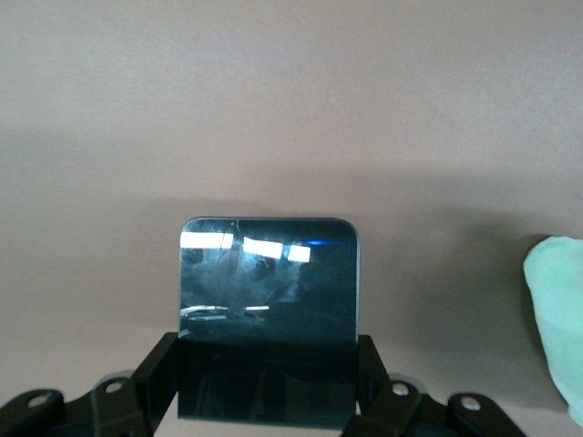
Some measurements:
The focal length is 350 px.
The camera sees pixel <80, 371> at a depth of 24.4 cm.
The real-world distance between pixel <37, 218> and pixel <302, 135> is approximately 17.3 cm.
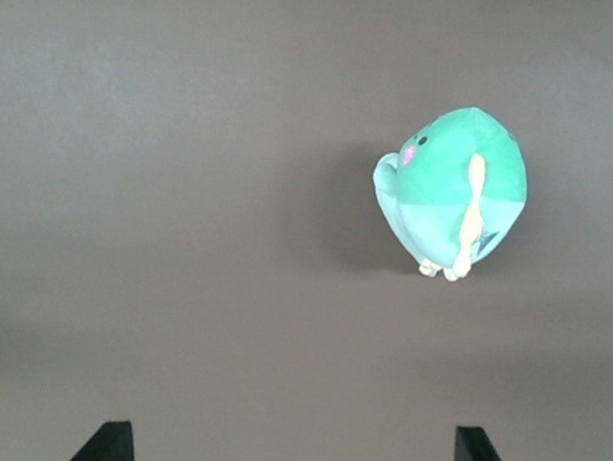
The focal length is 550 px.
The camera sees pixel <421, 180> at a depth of 41.8 cm.
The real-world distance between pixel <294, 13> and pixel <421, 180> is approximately 25.9 cm.
